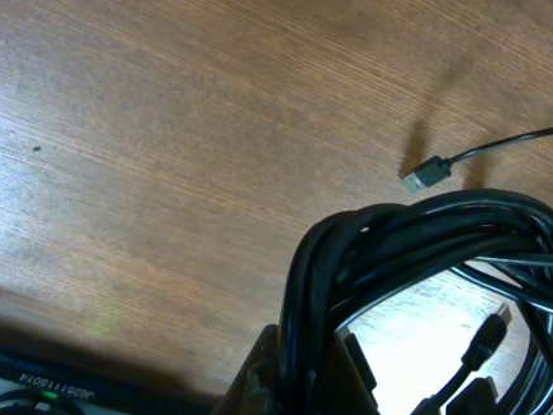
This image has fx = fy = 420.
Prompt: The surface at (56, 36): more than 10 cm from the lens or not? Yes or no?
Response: Yes.

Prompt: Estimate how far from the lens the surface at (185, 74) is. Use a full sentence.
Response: In camera coordinates, the surface at (185, 74) has a depth of 23.6 cm.

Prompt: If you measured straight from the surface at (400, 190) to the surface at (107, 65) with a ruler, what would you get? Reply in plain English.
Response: Straight-line distance, the surface at (400, 190) to the surface at (107, 65): 18.3 cm.

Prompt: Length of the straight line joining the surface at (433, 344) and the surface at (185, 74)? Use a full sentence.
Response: The estimated distance from the surface at (185, 74) to the surface at (433, 344) is 24.3 cm.

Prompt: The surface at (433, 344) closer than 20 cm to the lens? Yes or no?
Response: No.

